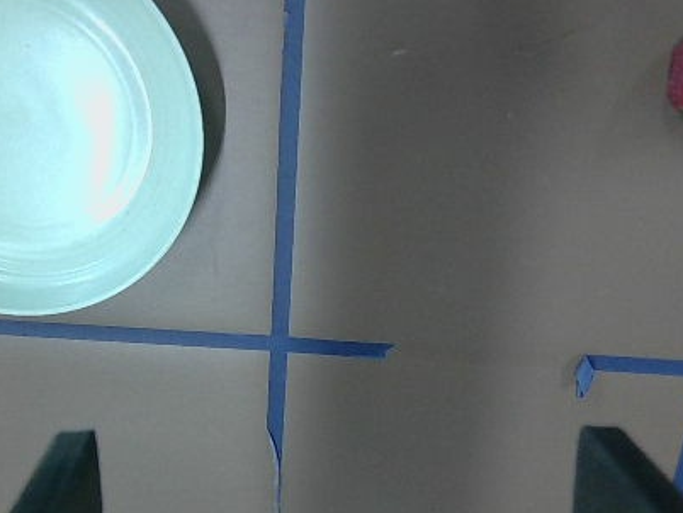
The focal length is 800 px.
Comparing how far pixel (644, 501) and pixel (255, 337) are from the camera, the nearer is pixel (644, 501).
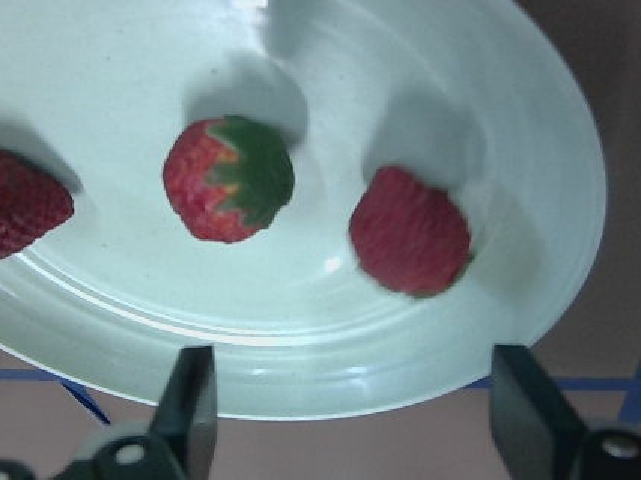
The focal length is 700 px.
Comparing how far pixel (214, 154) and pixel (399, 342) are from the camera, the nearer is pixel (214, 154).
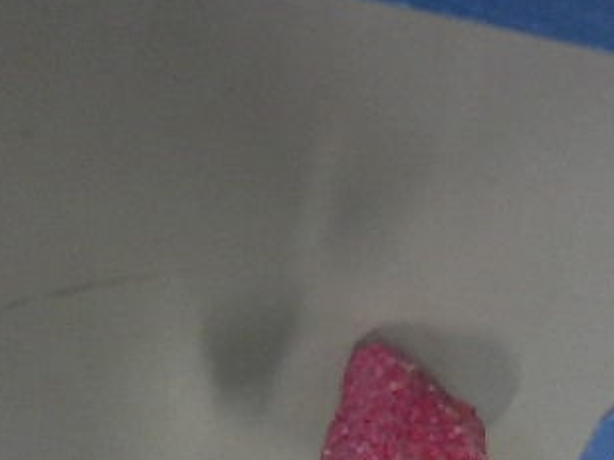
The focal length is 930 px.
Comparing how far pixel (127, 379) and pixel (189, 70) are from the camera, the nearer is pixel (189, 70).
